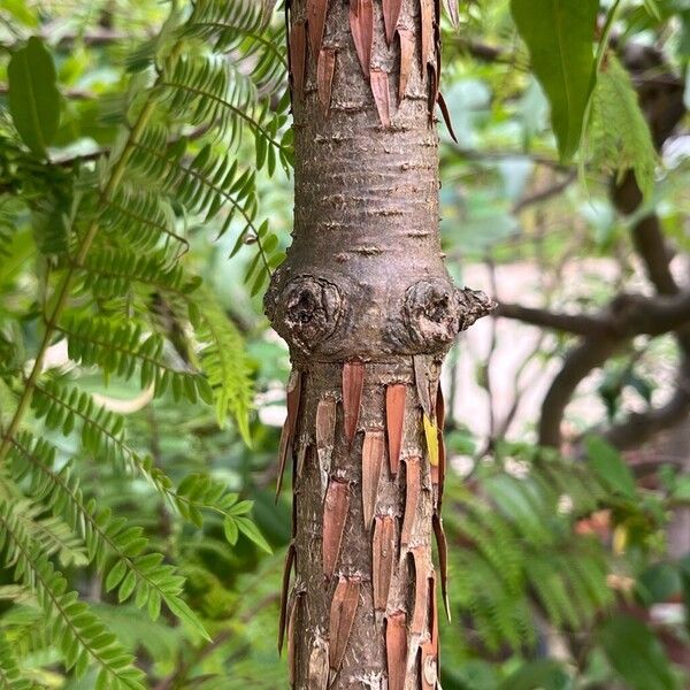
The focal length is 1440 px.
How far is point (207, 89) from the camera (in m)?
0.647
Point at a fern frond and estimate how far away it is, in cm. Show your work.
Position in the image: (122, 453)
Opposite edges: (37, 389), (225, 515)
Size in pixels = √((225 − 37)² + (515 − 389)²) = 226 px
Actual size ≈ 10.2 cm
Depth = focal length × actual size ÷ size in pixels = 1440 × 10.2 ÷ 226 = 65.0 cm
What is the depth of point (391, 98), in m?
0.545
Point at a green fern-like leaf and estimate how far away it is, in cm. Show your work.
Position in the image: (102, 533)
Opposite edges: (15, 441), (201, 634)
Size in pixels = √((201 − 15)² + (634 − 441)²) = 268 px
Actual size ≈ 11.2 cm
Depth = focal length × actual size ÷ size in pixels = 1440 × 11.2 ÷ 268 = 60.2 cm
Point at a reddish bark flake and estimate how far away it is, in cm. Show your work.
Position in the image: (289, 424)
Opposite edges: (276, 500), (297, 370)
Size in pixels = √((297 − 276)² + (500 − 370)²) = 132 px
Actual size ≈ 5.1 cm
Depth = focal length × actual size ÷ size in pixels = 1440 × 5.1 ÷ 132 = 55.6 cm
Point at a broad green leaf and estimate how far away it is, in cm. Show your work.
Position in the image: (33, 96)
Opposite edges: (30, 38), (39, 155)
Size in pixels = √((39 − 30)² + (155 − 38)²) = 117 px
Actual size ≈ 5.8 cm
Depth = focal length × actual size ÷ size in pixels = 1440 × 5.8 ÷ 117 = 71.4 cm
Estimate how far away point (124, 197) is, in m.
0.674
